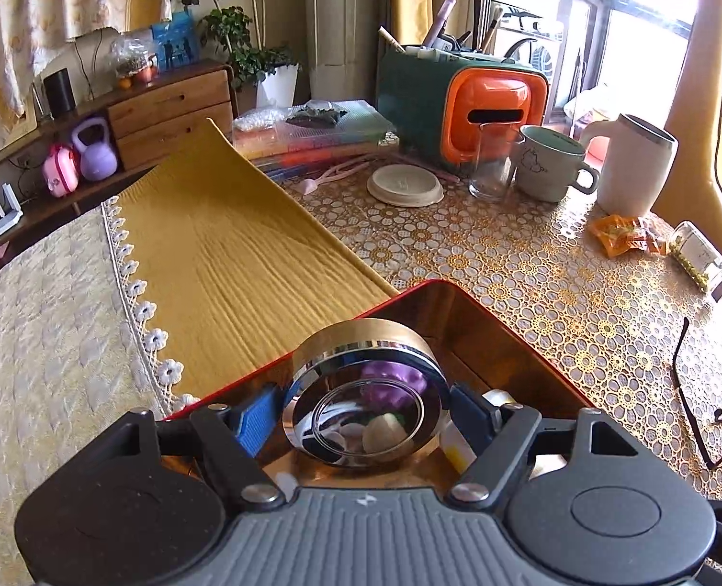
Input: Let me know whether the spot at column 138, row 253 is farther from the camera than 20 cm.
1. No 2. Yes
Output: 2.
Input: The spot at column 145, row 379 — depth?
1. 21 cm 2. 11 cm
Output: 1.
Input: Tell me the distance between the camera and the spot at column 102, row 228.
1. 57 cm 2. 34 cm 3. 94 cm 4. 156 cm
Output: 2.
